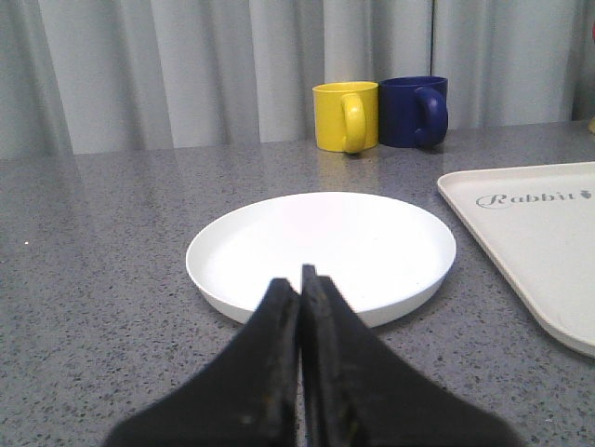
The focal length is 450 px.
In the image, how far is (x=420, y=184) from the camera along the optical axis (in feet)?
1.540

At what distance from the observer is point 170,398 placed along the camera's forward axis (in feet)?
0.214

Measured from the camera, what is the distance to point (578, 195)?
1.323 ft

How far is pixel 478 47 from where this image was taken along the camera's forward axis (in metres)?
0.646

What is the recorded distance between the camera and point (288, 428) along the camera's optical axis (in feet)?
0.232

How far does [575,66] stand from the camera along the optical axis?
0.649m

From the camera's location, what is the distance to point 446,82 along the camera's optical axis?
1.920 ft

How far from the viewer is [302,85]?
687mm

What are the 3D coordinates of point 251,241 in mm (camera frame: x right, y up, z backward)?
(-38, -32, -371)

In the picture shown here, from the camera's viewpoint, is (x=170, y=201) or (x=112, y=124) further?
(x=112, y=124)

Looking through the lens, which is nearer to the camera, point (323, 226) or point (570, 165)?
point (323, 226)

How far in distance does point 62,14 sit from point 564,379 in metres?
0.703

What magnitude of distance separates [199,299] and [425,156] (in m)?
0.362

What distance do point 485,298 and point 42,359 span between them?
0.258m

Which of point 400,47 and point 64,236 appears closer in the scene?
point 64,236

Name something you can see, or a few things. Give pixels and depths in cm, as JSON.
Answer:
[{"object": "white plate", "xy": [321, 237], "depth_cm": 37.0}]

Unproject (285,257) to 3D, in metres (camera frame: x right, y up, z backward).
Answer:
(-0.010, -0.042, -0.346)

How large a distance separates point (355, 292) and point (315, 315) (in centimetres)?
19.7
